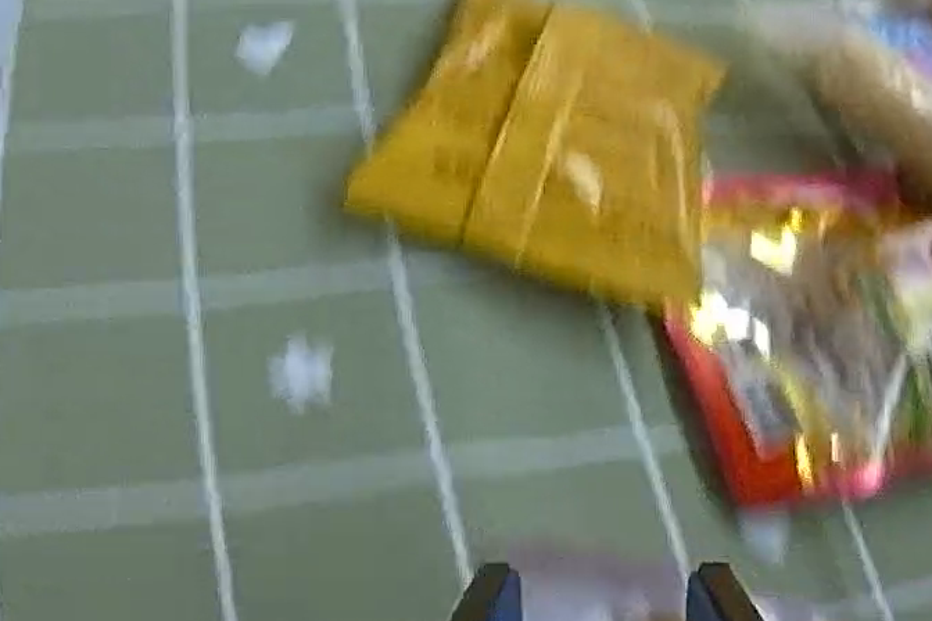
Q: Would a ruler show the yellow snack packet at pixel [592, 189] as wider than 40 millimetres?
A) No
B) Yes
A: B
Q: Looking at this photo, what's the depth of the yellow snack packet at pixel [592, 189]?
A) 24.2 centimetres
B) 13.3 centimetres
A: A
